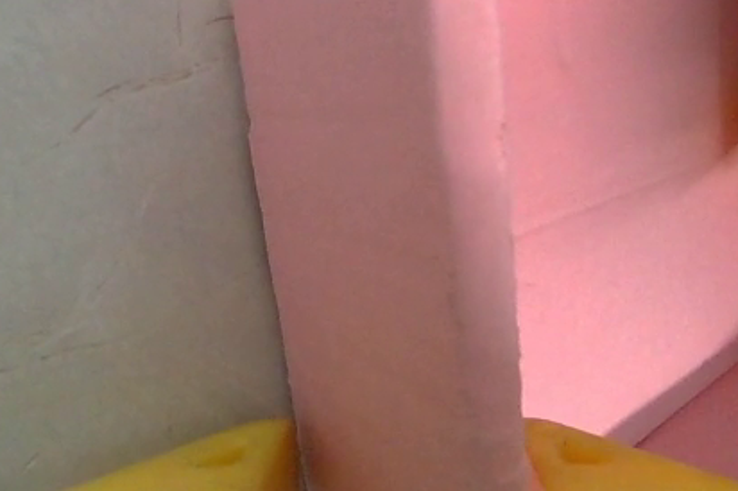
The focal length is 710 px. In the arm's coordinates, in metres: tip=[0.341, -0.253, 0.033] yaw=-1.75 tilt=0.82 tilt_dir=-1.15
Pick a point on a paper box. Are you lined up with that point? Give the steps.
Paper box: pixel (497, 77)
Spot straight below the gripper: (341, 433)
Offset right in the picture: about -0.016 m (measured parallel to the ground, though from here the point appears right of the landing spot)
Offset up in the picture: about 0.046 m
Picture right, in the arm's axes = (cos(yaw), sin(yaw)) = (cos(-1.75), sin(-1.75)) = (-0.178, -0.984)
Picture up, in the arm's axes = (-sin(yaw), cos(yaw)) = (0.984, -0.178)
Move = offset right * picture right + offset up * picture up = -0.016 * (-0.178, -0.984) + 0.046 * (0.984, -0.178) = (0.048, 0.008) m
Goal = tip + move = (0.341, -0.253) + (0.048, 0.008) = (0.389, -0.245) m
Distance to move = sqrt(0.048^2 + 0.008^2) = 0.049 m
Lined up (within 0.02 m)? 0.049 >= 0.02, so no
